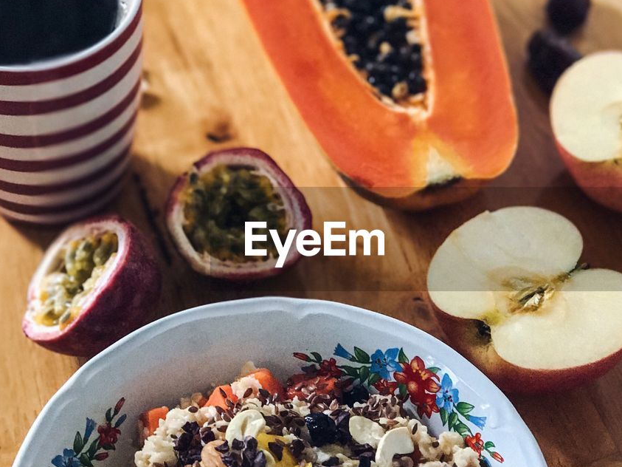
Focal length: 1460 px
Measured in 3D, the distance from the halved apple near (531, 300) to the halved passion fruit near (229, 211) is 0.11 meters.
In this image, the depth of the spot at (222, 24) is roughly 0.58 meters.
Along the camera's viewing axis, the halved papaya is 0.56 meters out.
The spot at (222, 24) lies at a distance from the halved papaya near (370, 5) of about 0.06 meters.
